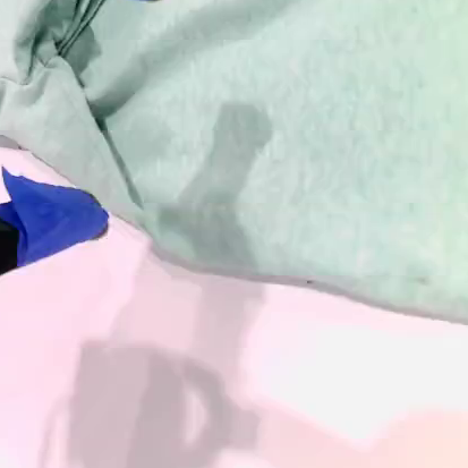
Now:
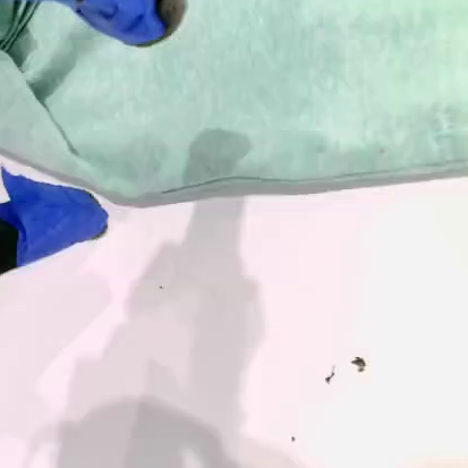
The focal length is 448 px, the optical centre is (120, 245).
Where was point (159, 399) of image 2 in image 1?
[317, 415]
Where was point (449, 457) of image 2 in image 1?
out of view
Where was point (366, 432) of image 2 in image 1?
out of view
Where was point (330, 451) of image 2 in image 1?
out of view
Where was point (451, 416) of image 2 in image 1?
out of view
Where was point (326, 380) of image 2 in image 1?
out of view
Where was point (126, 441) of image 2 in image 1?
[272, 459]
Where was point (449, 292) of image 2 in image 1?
out of view
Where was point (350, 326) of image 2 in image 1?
out of view
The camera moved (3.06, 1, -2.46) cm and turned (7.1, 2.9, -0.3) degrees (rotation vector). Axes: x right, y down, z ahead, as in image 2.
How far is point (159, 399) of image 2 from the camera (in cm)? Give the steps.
In image 1: (317, 415)
Lens distortion: small
Without the rotation = (317, 415) rotated by (-7.1, -2.9, 0.3) degrees = (300, 479)
Parallax in x = 300 - 159 = 141 px
Pixels from centre = 300 - 120 = 180 px
Depth = (focal length · move right - pixels from centre · move ahead) / parallax = (448 · 3.06 - 180 · (-2.46)) / 141 = (1370.88 - (-442.8)) / 141 = 1813.68 / 141 = 12.9 cm
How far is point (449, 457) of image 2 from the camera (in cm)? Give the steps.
In image 1: out of view, so can't triangulate
Depth ≈ 8.7 cm
